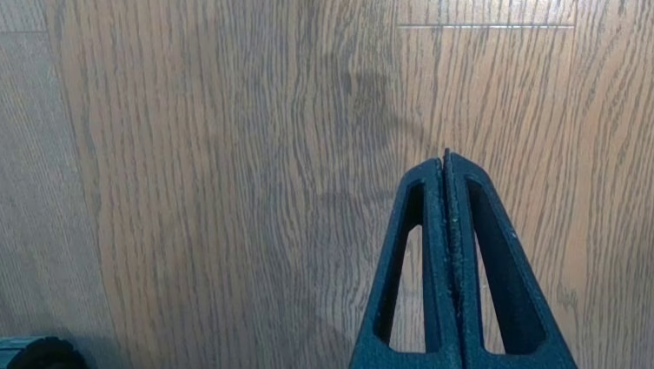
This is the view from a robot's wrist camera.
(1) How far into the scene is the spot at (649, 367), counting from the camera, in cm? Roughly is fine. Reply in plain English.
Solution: The z-distance from the camera to the spot at (649, 367) is 47 centimetres.
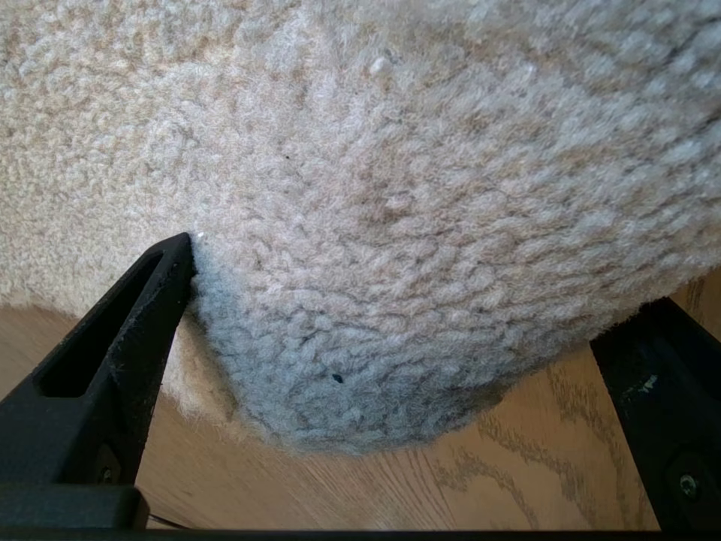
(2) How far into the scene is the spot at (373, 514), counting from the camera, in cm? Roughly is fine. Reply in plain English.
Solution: The z-distance from the camera to the spot at (373, 514) is 37 centimetres.
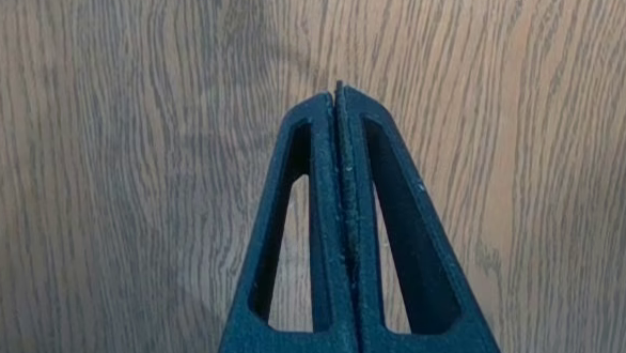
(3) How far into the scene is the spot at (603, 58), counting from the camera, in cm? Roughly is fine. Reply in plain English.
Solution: The z-distance from the camera to the spot at (603, 58) is 43 centimetres.
